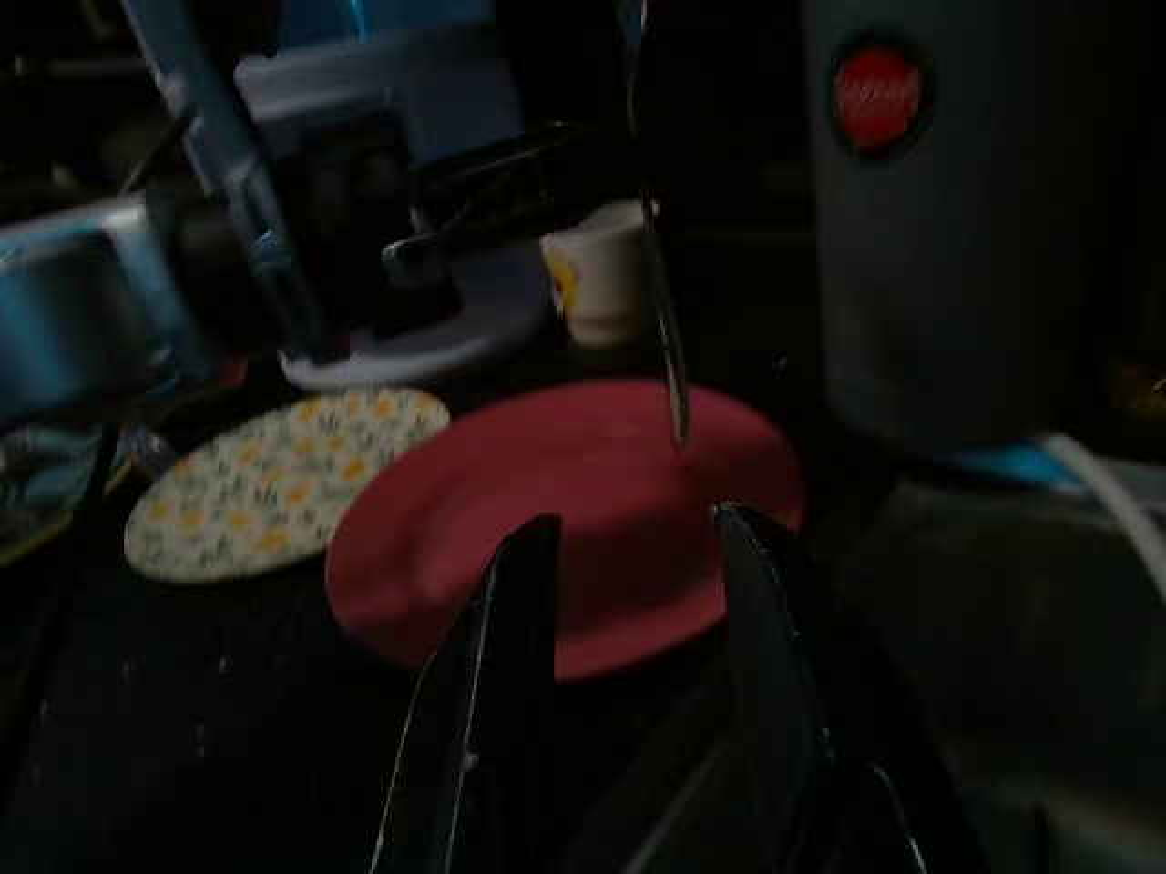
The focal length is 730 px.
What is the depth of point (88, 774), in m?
0.26
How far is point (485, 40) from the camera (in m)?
0.47
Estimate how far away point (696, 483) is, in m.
0.34
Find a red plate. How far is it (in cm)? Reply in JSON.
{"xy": [585, 454], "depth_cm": 38.8}
